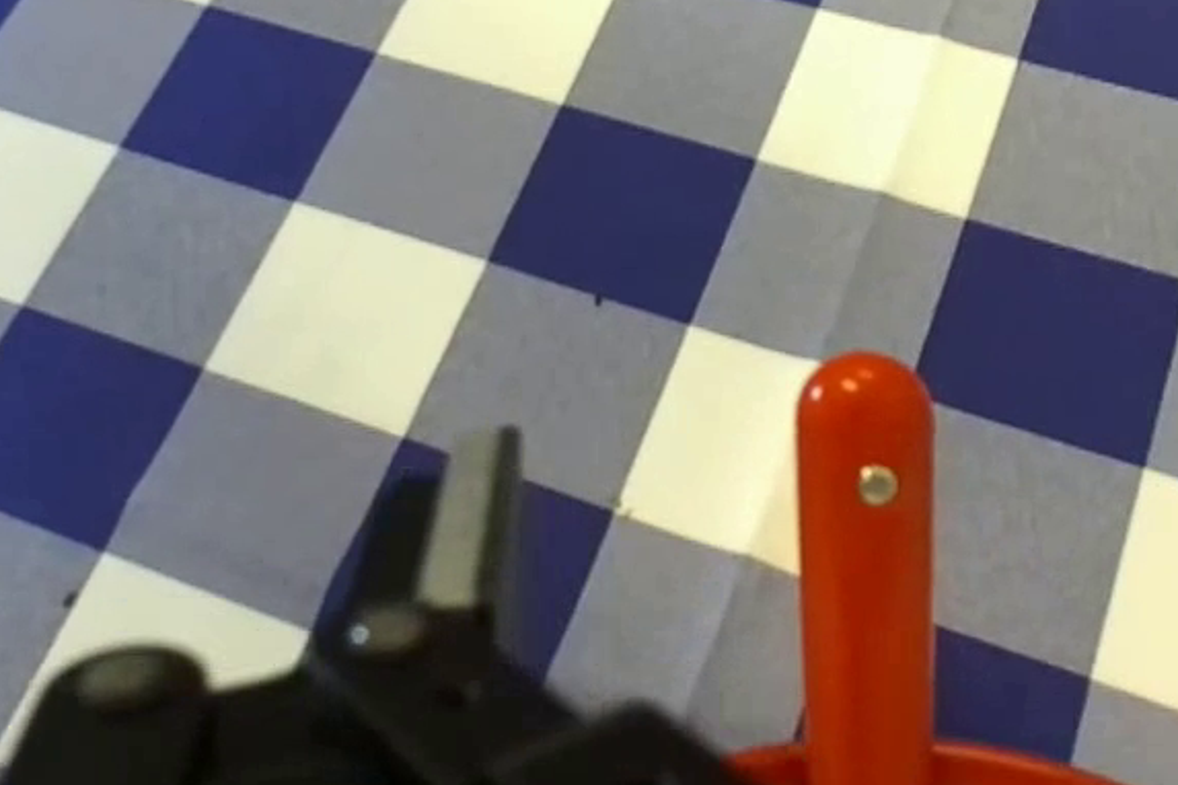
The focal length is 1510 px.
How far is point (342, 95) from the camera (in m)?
0.33
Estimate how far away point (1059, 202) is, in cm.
29.9
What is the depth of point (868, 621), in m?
0.19
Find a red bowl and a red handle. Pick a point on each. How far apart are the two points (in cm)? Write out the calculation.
Red bowl: pixel (1000, 783), depth ~ 20.0 cm
Red handle: pixel (862, 414), depth ~ 18.5 cm
Gap in the image plane ~ 5.4 cm
Depth gap = 20.0 - 18.5 = 1.5 cm
Straight-line distance = sqrt(gap in the image plane**2 + depth gap**2) = sqrt(5.4**2 + 1.5**2) = 5.6 cm
